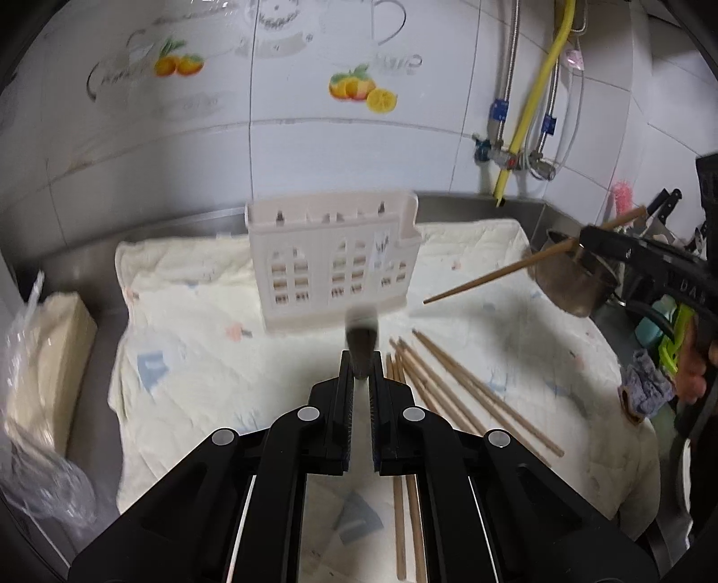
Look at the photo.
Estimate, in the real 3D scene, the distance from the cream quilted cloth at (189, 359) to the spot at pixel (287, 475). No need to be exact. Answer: 28 cm.
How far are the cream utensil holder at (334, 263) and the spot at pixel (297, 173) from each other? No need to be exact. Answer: 16 cm.
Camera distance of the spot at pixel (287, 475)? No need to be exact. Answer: 5 cm.
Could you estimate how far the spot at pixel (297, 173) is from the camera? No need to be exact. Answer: 35 cm.
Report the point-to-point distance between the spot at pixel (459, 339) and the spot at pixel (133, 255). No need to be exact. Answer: 44 cm.
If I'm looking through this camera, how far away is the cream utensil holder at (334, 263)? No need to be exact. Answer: 28 cm.
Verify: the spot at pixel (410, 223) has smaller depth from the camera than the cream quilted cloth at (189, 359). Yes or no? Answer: No.
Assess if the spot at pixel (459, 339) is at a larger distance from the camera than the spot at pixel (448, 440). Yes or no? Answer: Yes.
